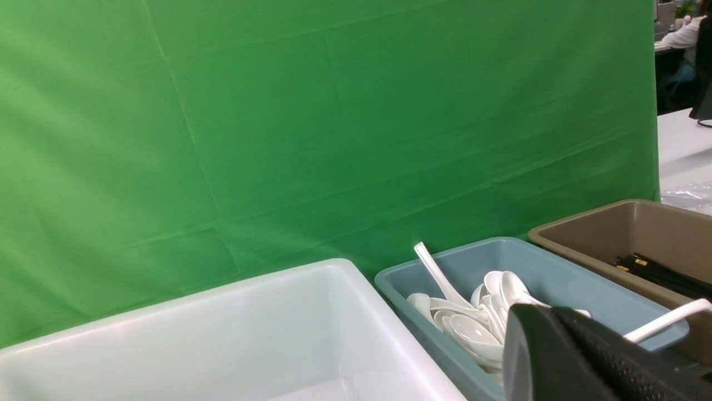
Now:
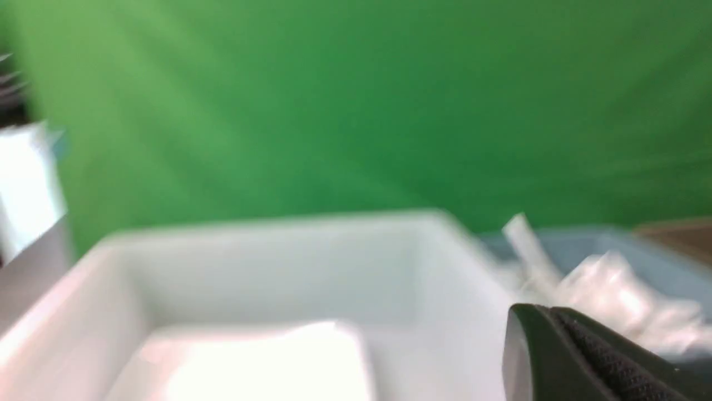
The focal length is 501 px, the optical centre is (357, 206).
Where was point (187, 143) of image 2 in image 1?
[45, 262]
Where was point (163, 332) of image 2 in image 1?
out of view
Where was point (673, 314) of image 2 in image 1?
hidden
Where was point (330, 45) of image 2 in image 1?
[189, 134]
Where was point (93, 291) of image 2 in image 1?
out of view
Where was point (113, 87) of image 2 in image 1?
out of view
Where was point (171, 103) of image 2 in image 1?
[18, 223]
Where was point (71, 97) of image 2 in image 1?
out of view
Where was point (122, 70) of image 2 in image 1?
out of view
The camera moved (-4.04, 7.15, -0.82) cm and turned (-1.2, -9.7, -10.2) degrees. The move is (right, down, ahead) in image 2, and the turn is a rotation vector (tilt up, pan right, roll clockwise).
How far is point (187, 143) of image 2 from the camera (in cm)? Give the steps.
In image 1: (45, 262)
Lens distortion: small
With the camera's turn undone = (45, 262) rotated by (1.2, 9.7, 10.2) degrees = (149, 203)
Disparity in y = 203 − 143 = 60 px
Pixels from centre = 203 − 206 = -3 px
Depth = (focal length × move down − pixels from centre × move ahead) / disparity = (501 × 7.15 − (-3) × (-0.82)) / 60 = (3582.15 − 2.46) / 60 = 3579.69 / 60 = 59.7 cm
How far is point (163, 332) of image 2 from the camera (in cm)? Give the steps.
In image 1: out of view, so can't triangulate
Estimated depth ≈ 54.5 cm
